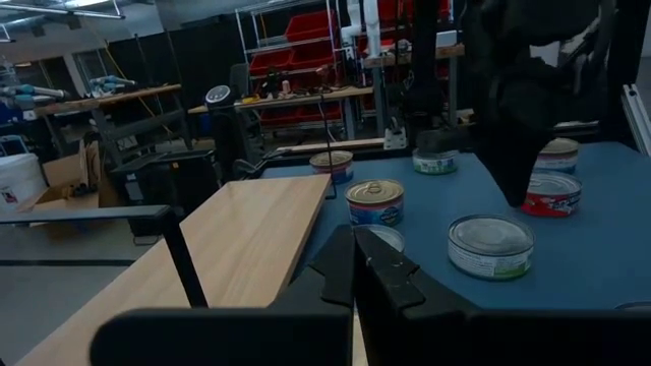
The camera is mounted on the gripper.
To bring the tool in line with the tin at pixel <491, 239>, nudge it right.
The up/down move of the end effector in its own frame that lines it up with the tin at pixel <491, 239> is 11.2 cm down.
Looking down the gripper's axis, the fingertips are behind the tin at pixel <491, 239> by 20.4 cm.
